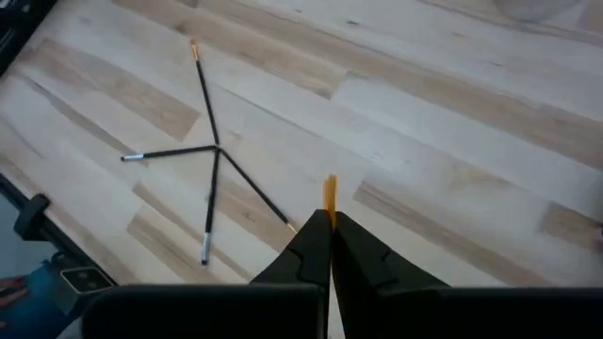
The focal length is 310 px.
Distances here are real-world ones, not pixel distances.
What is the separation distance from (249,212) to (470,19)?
0.329m

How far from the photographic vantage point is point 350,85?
357 millimetres

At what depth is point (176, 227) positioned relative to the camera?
1.208 ft

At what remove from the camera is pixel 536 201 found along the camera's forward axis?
28.0cm

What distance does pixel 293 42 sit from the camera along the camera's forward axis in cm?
39.2

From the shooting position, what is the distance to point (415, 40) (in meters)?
0.349

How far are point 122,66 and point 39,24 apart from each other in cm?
23.1

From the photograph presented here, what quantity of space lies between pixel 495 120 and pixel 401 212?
0.132 m

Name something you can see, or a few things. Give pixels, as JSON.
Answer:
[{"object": "orange-tipped brush handle", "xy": [330, 192]}]

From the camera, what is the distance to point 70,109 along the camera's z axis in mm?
466

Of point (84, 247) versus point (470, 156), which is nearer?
point (470, 156)

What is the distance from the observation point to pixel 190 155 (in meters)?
0.388

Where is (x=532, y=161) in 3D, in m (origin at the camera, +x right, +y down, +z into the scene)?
(0.219, -0.010, 0.289)

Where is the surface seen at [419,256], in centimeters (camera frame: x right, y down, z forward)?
(11.3, 8.2, 29.3)

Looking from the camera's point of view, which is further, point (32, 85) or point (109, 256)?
point (32, 85)

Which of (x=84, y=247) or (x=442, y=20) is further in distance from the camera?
(x=84, y=247)

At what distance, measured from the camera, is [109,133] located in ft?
1.422

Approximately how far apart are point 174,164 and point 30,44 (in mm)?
401
